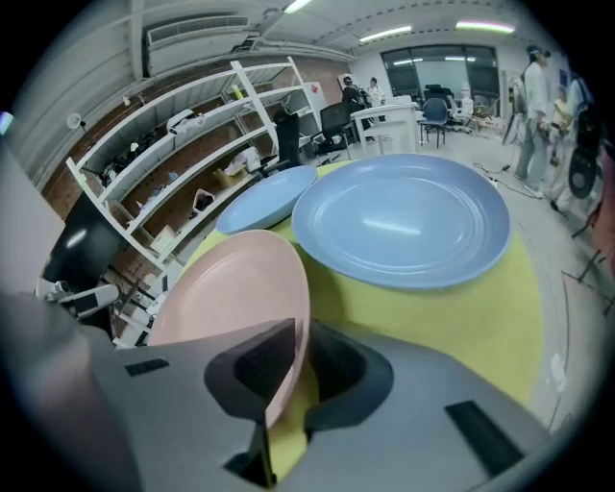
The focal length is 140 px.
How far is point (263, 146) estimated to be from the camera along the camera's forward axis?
2014 millimetres

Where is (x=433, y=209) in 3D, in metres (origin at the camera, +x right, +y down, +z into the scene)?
(0.152, -0.046, 0.133)

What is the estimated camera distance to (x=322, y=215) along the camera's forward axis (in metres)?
0.198

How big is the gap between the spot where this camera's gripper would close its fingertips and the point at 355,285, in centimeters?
5.7

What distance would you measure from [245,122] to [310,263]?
8.743 ft

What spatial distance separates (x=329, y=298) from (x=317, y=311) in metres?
0.016

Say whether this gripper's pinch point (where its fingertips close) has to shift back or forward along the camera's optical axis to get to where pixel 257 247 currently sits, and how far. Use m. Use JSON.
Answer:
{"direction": "forward", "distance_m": 0.060}

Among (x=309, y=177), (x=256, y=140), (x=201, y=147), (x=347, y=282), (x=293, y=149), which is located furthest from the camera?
(x=256, y=140)

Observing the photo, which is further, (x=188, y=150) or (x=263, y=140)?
(x=263, y=140)

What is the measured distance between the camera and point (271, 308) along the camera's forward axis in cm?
13.2

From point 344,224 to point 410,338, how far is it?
0.137 m

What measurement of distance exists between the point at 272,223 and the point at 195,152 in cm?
226.2

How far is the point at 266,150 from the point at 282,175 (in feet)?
7.501

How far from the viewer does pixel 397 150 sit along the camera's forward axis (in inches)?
74.01

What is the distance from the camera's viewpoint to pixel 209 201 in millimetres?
1365

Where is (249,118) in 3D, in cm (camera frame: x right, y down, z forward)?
(-85.7, -204.7, 173.2)

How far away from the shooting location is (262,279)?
151 mm

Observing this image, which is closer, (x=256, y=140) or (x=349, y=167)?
(x=349, y=167)

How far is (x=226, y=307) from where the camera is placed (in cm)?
14.9

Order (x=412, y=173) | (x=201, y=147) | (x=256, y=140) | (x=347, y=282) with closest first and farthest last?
(x=347, y=282) < (x=412, y=173) < (x=201, y=147) < (x=256, y=140)

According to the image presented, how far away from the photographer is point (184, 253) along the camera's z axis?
170.2 cm

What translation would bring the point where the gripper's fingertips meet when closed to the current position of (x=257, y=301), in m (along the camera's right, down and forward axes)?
(-0.042, 0.001, 0.035)

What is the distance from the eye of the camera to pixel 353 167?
8.83 inches

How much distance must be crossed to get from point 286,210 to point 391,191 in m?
0.156

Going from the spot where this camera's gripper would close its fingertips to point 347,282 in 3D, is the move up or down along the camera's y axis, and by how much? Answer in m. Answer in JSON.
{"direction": "up", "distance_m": 0.023}

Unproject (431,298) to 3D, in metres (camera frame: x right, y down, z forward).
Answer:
(0.098, 0.038, 0.086)

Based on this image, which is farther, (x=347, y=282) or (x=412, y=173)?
(x=412, y=173)
